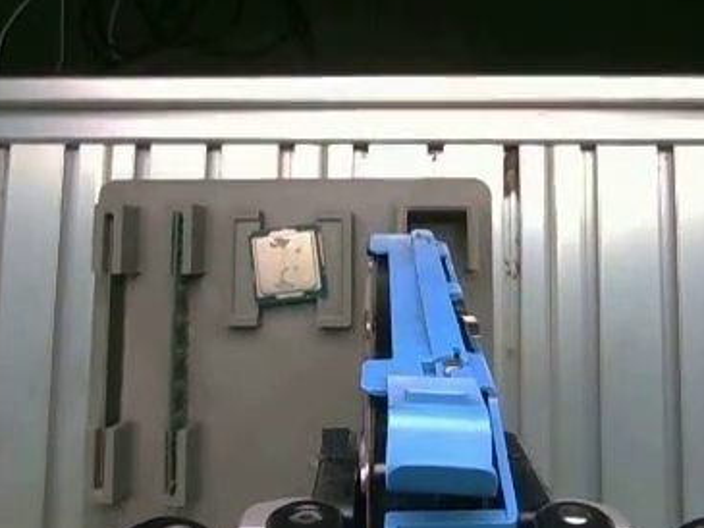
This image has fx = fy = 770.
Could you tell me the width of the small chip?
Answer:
0.036 meters.
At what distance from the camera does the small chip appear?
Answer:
0.382 meters.
